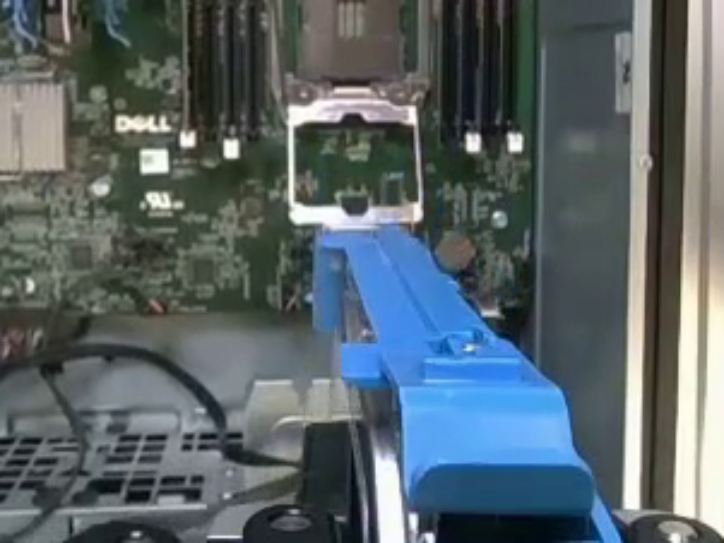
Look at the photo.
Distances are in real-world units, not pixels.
Pixel <311, 385> and pixel <56, 347> sit about one hundred forty-nine millimetres from each other.
Of pixel <56, 347> and pixel <311, 385>, the one with the larger depth is pixel <56, 347>.
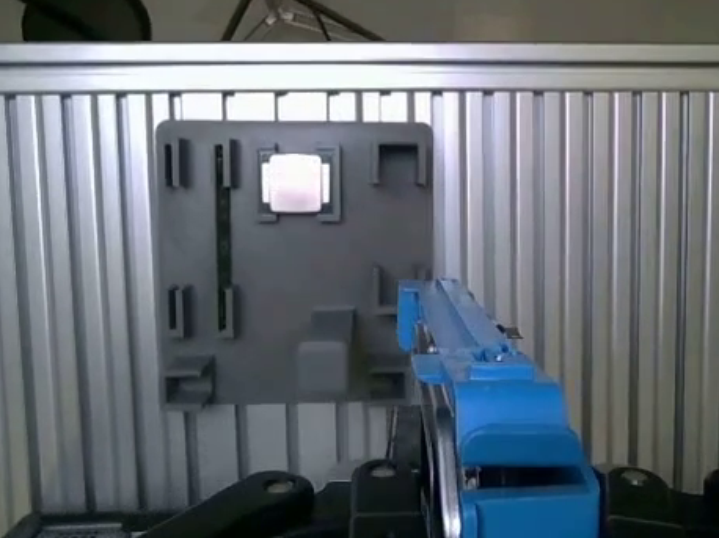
Pixel <529, 165> and pixel <529, 110> sit about forty-three millimetres from each other.
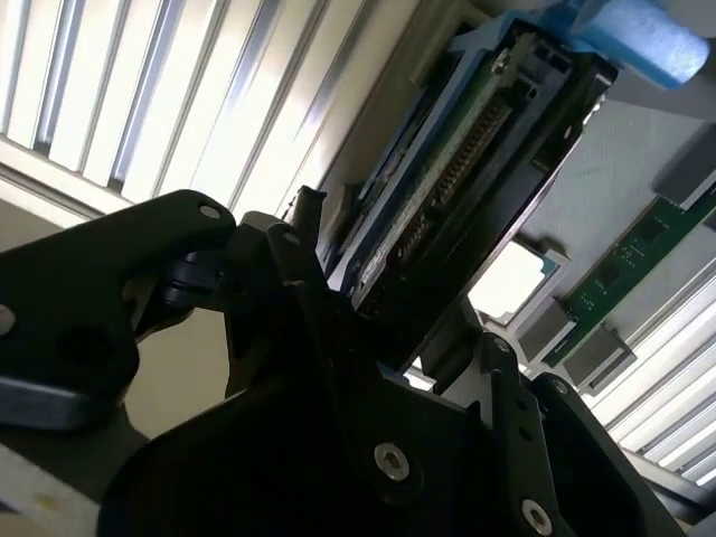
Pixel <278, 59> and pixel <413, 342> sit about one hundred seventy-four millimetres from each other.
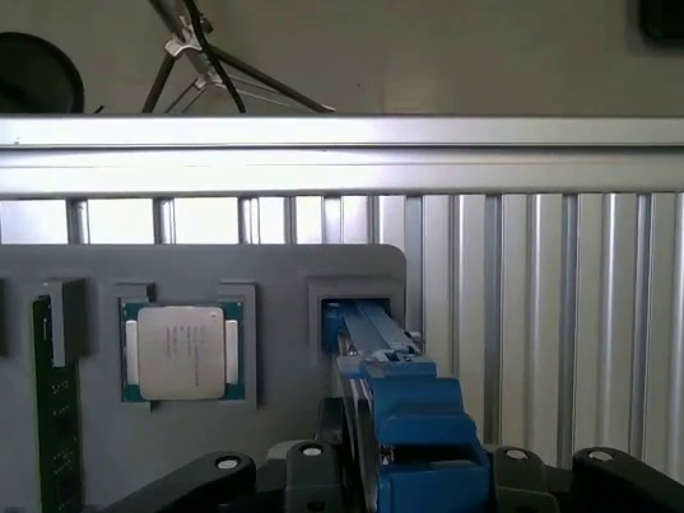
Pixel <96, 410> and pixel <548, 511> sit about two hundred nine millimetres from each other.
